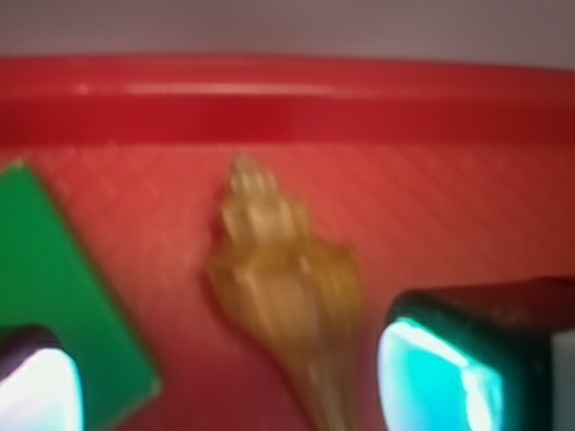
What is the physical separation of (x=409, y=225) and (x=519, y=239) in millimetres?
36

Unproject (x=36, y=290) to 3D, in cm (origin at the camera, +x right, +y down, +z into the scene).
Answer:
(-5.4, 1.6, 8.3)

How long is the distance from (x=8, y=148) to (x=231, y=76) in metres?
0.060

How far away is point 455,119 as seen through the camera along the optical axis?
11.9 centimetres

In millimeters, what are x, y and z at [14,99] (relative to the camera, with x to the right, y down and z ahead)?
(-62, -27, 86)

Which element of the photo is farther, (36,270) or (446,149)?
(446,149)

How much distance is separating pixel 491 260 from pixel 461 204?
0.018m

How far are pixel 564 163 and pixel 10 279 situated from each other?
161mm

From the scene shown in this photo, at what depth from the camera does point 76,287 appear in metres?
0.085

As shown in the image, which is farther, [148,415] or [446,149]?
[446,149]

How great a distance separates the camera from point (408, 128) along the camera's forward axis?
11.8cm

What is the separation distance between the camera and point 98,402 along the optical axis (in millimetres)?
81

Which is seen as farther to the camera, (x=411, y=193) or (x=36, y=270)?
(x=411, y=193)

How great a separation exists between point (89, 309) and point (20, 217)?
0.085 ft

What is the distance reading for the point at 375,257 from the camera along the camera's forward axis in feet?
0.371

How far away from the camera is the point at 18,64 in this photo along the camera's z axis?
8.6 cm

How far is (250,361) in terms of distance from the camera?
0.099 meters

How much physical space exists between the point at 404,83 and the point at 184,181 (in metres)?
0.063

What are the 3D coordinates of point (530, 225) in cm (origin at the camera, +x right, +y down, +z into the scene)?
(7.3, 0.3, 12.8)

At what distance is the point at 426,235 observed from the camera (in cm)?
11.9

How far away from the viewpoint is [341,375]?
0.090 m
